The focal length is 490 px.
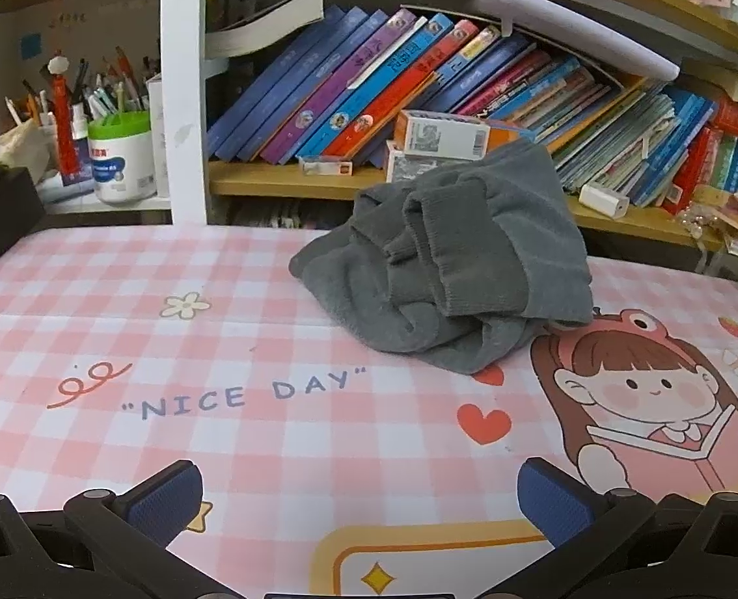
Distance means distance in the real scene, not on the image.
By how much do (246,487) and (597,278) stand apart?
0.406 m

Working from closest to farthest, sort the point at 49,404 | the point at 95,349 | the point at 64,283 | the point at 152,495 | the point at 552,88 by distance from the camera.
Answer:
the point at 152,495 < the point at 49,404 < the point at 95,349 < the point at 64,283 < the point at 552,88

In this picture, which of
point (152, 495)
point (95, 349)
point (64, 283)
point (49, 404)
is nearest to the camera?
point (152, 495)

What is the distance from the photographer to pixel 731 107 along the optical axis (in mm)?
522

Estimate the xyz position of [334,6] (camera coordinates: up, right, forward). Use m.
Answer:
(0.326, -0.037, 0.467)

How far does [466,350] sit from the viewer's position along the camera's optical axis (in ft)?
1.053

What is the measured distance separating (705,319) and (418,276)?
34.8cm

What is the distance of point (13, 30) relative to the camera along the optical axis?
0.568 meters

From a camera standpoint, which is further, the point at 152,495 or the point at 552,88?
the point at 552,88

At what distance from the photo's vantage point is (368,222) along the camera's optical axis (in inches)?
13.62

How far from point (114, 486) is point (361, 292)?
0.211 m

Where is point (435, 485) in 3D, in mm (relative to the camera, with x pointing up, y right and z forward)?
(-97, 35, 241)

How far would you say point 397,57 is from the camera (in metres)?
0.494

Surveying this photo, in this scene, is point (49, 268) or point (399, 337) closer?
point (399, 337)

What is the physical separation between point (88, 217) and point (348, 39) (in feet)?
1.241

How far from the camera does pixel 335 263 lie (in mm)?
361

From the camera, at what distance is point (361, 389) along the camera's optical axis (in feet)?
0.988

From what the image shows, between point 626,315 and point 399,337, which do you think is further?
point 626,315

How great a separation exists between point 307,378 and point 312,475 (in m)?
0.078

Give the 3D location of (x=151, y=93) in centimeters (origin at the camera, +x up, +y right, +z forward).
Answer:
(24.0, -24.5, 48.2)

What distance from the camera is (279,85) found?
50.6 cm

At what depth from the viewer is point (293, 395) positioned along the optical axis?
29.1 centimetres

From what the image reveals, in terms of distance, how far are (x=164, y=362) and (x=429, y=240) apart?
19.1 cm
